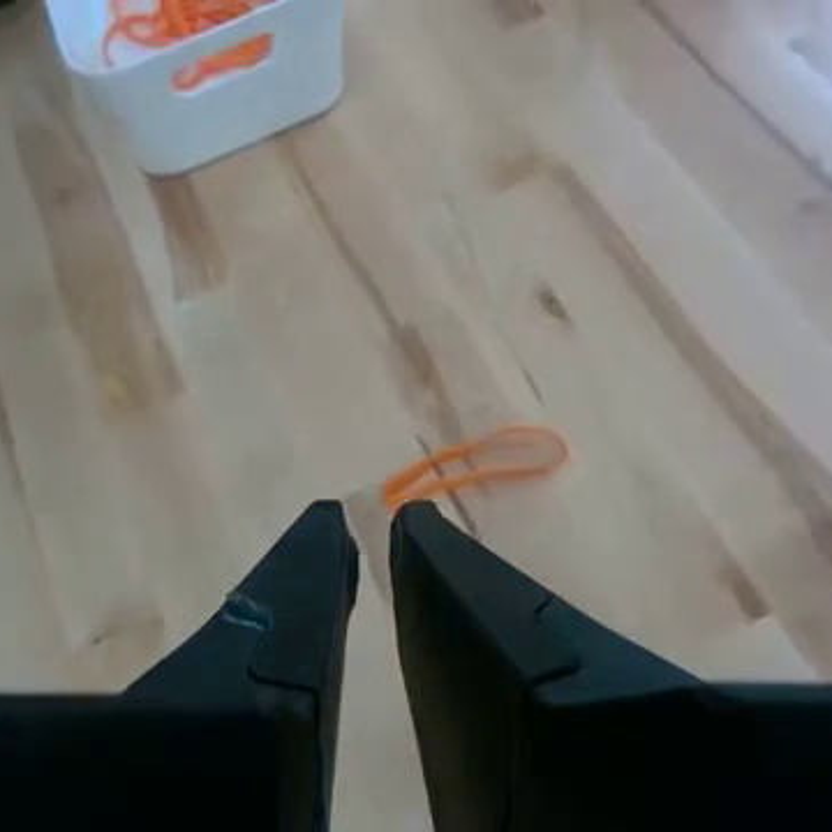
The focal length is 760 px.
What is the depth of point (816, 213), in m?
0.34
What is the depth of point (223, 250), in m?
0.39
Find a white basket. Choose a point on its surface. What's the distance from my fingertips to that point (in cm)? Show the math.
Where the fingertips would meet: pixel (383, 546), depth ≈ 10.9 cm
White basket: pixel (190, 125), depth ≈ 38.6 cm
Ahead = object depth − fingertip depth = 38.6 − 10.9 = 27.7 cm
Right of the fingertips ≈ -7.2 cm
Down from the fingertips ≈ -16.8 cm
Total distance = √(ahead² + right² + down²) = √(27.7² + (-7.2)² + (-16.8)²) = 33.2 cm
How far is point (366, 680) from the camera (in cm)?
29.5
